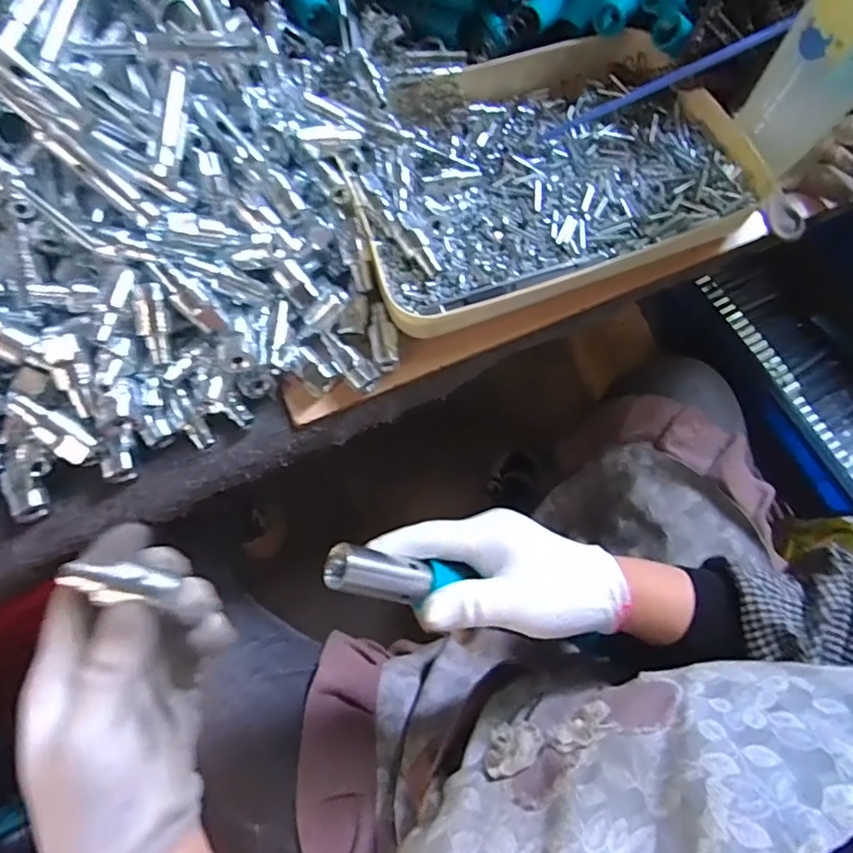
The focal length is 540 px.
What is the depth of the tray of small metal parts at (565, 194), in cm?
44.1
